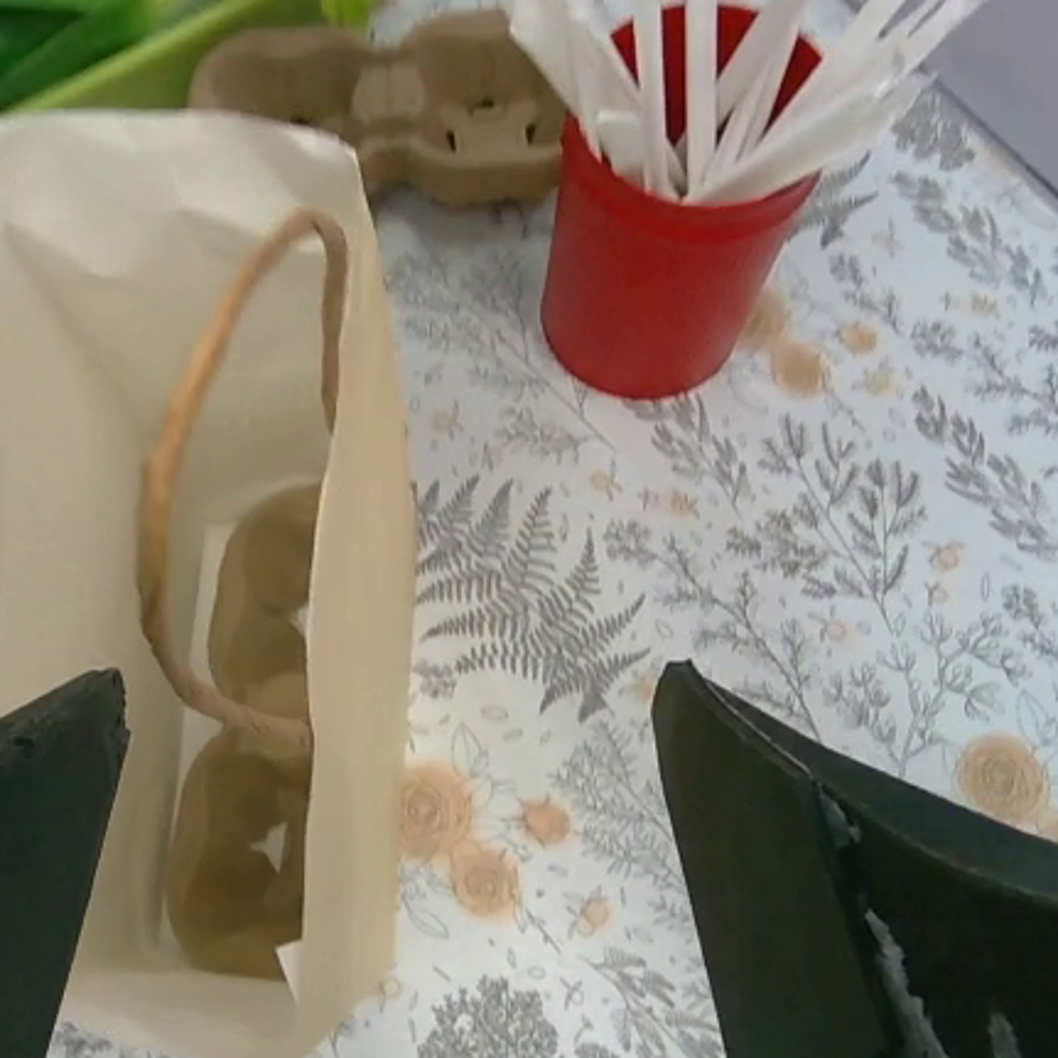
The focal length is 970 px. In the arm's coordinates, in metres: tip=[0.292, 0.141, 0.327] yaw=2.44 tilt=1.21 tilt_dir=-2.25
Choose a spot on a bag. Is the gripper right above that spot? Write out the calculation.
Bag: pixel (23, 529)
Spot straight below the gripper: (432, 837)
Error right in the picture ≈ -0.122 m
Error up in the picture ≈ 0.079 m
Picture right, in the arm's axes = (cos(yaw), sin(yaw)) = (cos(2.44), sin(2.44)) = (-0.764, 0.645)
Picture up, in the arm's axes = (-sin(yaw), cos(yaw)) = (-0.645, -0.764)
Move = error right × picture right + error up × picture up = -0.122 × (-0.764, 0.645) + 0.079 × (-0.645, -0.764) = (0.042, -0.139) m
New position = tip + move = (0.292, 0.141) + (0.042, -0.139) = (0.334, 0.002) m
Distance to move = √(0.042² + (-0.139)²) = 0.145 m
Lined up (within 0.02 m)? 0.145 ≥ 0.02, so no
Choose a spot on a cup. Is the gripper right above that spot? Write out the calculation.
Cup: pixel (656, 278)
Spot straight below the gripper: (432, 837)
Error right in the picture ≈ 0.100 m
Error up in the picture ≈ 0.222 m
Picture right, in the arm's axes = (cos(yaw), sin(yaw)) = (cos(2.44), sin(2.44)) = (-0.764, 0.645)
Picture up, in the arm's axes = (-sin(yaw), cos(yaw)) = (-0.645, -0.764)
Move = error right × picture right + error up × picture up = 0.100 × (-0.764, 0.645) + 0.222 × (-0.645, -0.764) = (-0.220, -0.105) m
New position = tip + move = (0.292, 0.141) + (-0.220, -0.105) = (0.072, 0.036) m
Distance to move = √((-0.220)² + (-0.105)²) = 0.244 m
Lined up (within 0.02 m)? 0.244 ≥ 0.02, so no
